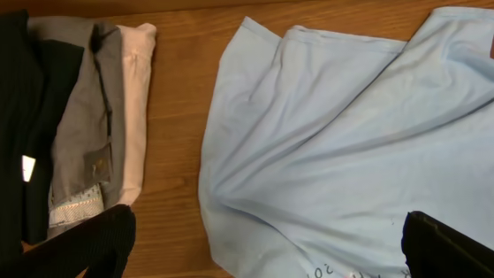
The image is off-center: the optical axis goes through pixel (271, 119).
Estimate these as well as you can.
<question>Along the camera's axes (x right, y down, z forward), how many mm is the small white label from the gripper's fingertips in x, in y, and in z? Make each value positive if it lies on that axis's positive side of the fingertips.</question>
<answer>-238, 8, 185</answer>
